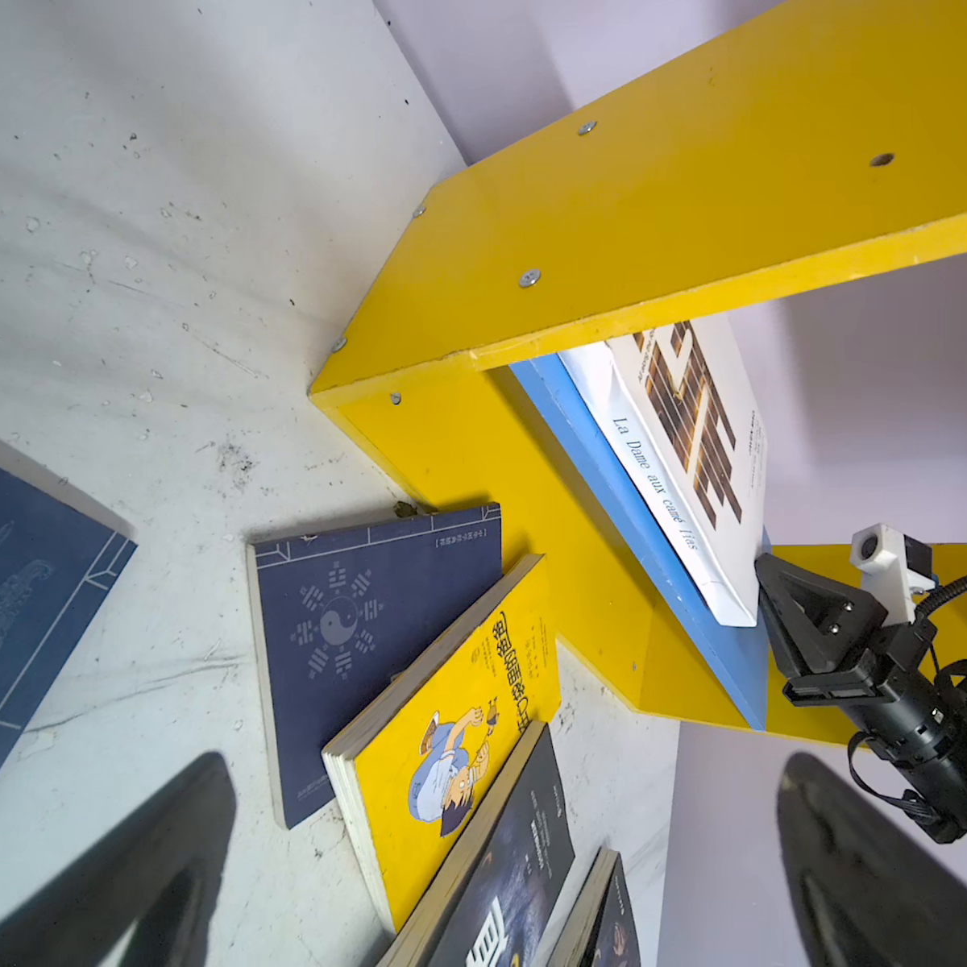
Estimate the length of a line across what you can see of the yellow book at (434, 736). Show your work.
Real size ≈ 20.9 cm
Endpoints: (355, 848), (547, 579)
Size in pixels = √((547 - 355)² + (848 - 579)²) = 330 px
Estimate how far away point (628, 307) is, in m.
0.195
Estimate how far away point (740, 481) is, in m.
0.413
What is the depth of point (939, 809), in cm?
36.3
